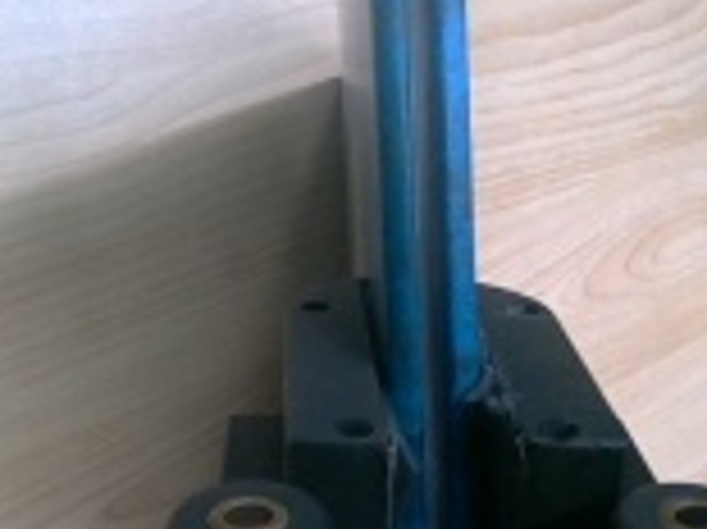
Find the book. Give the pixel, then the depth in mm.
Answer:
(412, 79), 95 mm

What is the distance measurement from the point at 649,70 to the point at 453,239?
0.413 meters

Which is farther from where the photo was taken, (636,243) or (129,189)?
(636,243)

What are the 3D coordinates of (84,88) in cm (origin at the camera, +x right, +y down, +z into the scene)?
(-8.6, -5.5, 31.6)

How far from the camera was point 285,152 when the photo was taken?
14.12 inches

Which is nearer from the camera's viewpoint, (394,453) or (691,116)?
(394,453)

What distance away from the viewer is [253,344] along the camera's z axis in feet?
1.136

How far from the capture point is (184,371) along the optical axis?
330 millimetres

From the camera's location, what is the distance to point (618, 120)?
0.463 metres

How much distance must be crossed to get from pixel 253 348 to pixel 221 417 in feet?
0.088

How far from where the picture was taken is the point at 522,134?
427 millimetres

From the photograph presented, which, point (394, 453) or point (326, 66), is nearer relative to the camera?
point (394, 453)

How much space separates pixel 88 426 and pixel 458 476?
0.777 feet

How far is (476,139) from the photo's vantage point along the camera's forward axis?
1.352ft

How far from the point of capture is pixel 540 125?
0.433 meters

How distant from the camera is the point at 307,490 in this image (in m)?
0.085

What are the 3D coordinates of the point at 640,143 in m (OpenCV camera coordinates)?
(0.133, -0.055, 0.471)

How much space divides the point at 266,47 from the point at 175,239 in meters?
0.078
